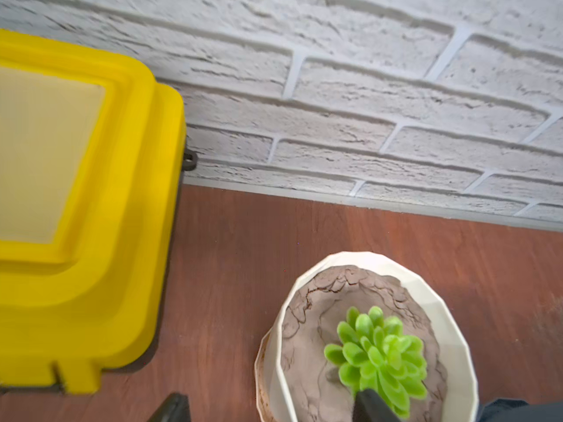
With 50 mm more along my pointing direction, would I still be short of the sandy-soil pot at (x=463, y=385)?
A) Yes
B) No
A) Yes
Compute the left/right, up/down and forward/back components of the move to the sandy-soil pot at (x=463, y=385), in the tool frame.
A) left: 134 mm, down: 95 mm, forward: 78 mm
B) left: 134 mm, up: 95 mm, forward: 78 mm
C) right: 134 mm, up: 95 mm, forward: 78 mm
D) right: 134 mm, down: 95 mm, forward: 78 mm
D) right: 134 mm, down: 95 mm, forward: 78 mm
